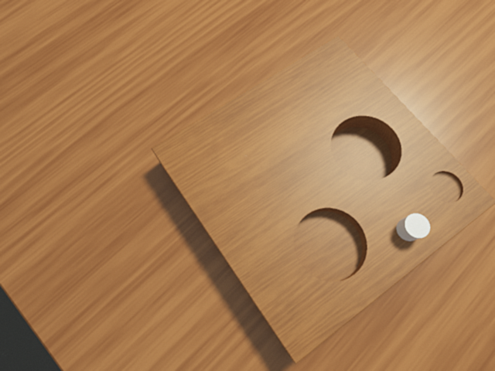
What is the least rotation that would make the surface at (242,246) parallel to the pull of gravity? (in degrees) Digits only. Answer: 90
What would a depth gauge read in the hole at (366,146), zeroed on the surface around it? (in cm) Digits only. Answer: 1.9
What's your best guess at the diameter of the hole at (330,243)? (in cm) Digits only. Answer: 5.1
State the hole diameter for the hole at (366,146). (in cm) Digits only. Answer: 5.3
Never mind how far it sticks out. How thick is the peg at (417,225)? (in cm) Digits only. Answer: 1.6
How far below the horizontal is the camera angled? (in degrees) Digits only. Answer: 72
